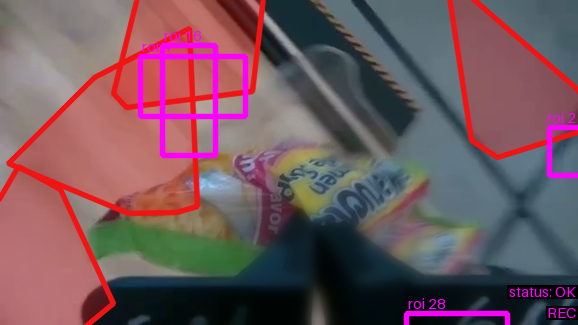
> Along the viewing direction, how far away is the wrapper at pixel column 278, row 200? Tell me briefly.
Roughly 111 mm.
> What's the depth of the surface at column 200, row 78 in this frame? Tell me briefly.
Around 329 mm.
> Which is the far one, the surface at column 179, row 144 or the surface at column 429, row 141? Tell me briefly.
Farther: the surface at column 429, row 141
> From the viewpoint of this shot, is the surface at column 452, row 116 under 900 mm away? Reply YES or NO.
NO.
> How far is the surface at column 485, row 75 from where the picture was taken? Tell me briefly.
The surface at column 485, row 75 sits about 1769 mm away.
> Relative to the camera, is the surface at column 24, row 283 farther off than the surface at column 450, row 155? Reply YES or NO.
NO.
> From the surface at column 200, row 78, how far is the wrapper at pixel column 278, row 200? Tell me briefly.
roughly 261 mm
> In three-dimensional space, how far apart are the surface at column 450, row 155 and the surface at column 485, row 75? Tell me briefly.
That's roughly 614 mm.
